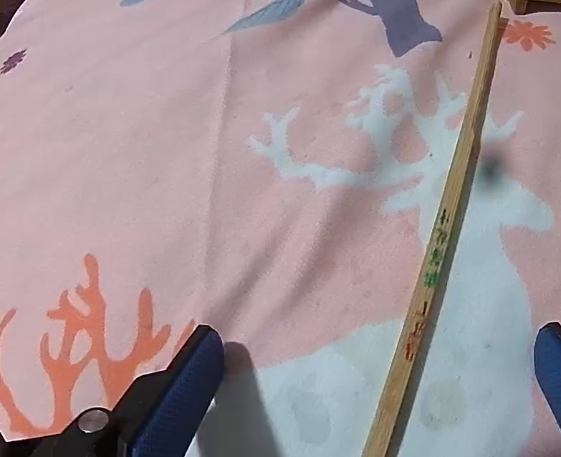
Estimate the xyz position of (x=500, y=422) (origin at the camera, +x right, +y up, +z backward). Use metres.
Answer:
(0.054, -0.052, -0.096)

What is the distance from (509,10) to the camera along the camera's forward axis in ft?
0.613

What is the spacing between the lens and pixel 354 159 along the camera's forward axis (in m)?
0.150

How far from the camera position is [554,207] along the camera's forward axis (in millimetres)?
124

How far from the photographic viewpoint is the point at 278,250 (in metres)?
0.138

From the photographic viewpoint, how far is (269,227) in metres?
0.143

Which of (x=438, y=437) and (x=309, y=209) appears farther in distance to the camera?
(x=309, y=209)

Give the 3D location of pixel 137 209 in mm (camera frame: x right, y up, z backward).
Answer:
(-54, 7, -159)

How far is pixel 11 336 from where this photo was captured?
5.58 inches

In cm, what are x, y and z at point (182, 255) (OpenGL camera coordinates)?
(-3.3, -0.9, -14.4)

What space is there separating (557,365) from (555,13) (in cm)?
19.3

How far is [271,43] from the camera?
196 mm

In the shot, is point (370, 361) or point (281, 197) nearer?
point (370, 361)

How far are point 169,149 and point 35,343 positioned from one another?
0.091 m

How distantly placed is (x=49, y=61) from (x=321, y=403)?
0.264m

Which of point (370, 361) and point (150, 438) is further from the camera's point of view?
point (370, 361)

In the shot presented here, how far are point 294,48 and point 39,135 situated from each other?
13.8cm

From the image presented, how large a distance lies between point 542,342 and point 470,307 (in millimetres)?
24

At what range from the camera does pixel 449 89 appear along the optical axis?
16.0 centimetres

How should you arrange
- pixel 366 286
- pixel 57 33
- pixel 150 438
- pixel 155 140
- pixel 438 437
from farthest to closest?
pixel 57 33
pixel 155 140
pixel 366 286
pixel 438 437
pixel 150 438

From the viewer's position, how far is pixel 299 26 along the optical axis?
199 millimetres

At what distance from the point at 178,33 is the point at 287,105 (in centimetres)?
9.8

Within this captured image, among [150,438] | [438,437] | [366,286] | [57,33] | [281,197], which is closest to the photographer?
[150,438]
